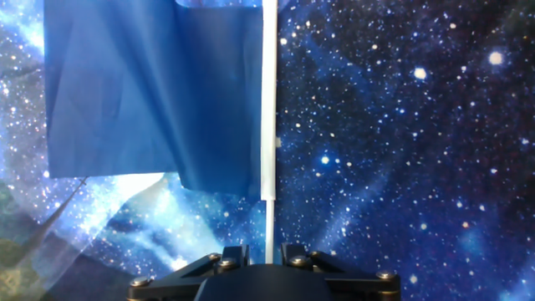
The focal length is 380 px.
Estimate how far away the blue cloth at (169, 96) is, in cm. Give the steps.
True size ≈ 15.8 cm
Endpoints: (46, 95), (260, 98)
Apparent size = √((260 − 46)² + (98 − 95)²) = 214 px
Depth = focal length × true size ÷ apparent size = 380 × 15.8 ÷ 214 = 28.1 cm
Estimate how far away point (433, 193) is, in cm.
26.6
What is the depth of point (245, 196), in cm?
27.1
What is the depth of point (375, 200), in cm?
26.7
